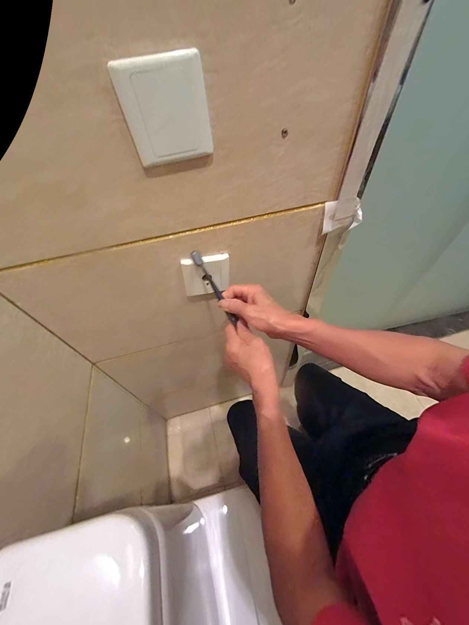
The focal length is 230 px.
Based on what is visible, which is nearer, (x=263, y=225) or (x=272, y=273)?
(x=263, y=225)

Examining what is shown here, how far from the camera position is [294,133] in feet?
0.94

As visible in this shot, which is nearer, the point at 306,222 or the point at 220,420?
the point at 306,222

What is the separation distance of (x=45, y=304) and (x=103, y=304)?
0.08 meters

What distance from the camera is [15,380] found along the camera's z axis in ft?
1.12

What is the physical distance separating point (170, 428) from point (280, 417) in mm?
752

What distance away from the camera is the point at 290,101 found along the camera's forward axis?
0.26 meters

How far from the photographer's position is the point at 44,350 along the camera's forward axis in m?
0.40

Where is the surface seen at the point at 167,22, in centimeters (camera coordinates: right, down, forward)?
(-5.6, -24.4, 19.6)

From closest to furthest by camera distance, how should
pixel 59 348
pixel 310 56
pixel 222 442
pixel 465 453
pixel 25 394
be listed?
pixel 465 453 → pixel 310 56 → pixel 25 394 → pixel 59 348 → pixel 222 442

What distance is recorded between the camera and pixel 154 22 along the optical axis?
0.19m

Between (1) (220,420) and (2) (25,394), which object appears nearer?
(2) (25,394)

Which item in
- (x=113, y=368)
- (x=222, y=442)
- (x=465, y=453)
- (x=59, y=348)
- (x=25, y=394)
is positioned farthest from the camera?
(x=222, y=442)

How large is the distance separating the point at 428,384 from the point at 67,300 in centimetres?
54.7

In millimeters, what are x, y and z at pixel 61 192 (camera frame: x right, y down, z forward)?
(-197, -137, 265)

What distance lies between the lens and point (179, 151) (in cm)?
26.0

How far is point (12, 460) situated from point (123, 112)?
1.466 ft

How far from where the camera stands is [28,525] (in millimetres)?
303

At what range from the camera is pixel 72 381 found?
0.45m

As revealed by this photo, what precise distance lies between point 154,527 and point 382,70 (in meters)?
0.55

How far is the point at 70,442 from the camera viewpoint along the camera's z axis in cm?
42.0

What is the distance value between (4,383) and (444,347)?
59.8 cm

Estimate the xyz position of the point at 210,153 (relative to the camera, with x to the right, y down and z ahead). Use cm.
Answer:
(-2.8, -18.8, 27.4)
